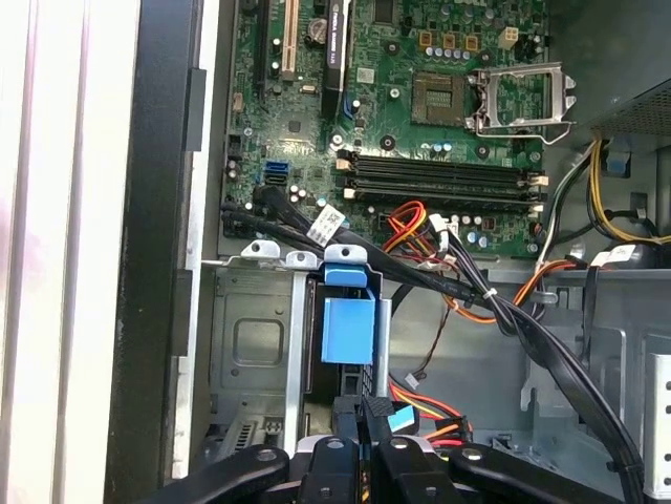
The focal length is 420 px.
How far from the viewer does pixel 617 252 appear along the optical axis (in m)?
0.245

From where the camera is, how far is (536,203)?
0.293 metres

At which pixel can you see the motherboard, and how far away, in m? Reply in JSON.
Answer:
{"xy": [419, 117], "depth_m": 0.318}

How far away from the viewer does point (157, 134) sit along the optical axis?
149mm

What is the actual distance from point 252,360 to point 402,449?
0.223m

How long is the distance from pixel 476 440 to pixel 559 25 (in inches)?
13.23

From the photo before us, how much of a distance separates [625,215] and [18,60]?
0.495 meters

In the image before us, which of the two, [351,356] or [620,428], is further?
[620,428]

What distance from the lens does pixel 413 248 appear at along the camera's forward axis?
0.871ft

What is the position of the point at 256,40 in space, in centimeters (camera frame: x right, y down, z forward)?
(-5.7, -16.1, 30.9)

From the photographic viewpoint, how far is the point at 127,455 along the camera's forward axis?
0.144 meters

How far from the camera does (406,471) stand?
0.096 meters

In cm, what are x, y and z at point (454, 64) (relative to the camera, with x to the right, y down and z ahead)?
(9.5, -15.0, 32.3)

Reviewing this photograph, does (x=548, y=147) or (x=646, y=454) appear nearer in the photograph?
(x=646, y=454)

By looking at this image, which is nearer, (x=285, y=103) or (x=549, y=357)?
(x=549, y=357)

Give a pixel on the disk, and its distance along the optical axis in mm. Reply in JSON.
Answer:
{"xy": [346, 329], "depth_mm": 169}

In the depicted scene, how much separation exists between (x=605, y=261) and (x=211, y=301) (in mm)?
261

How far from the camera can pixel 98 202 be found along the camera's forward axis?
317 mm

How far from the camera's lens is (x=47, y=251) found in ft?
1.023
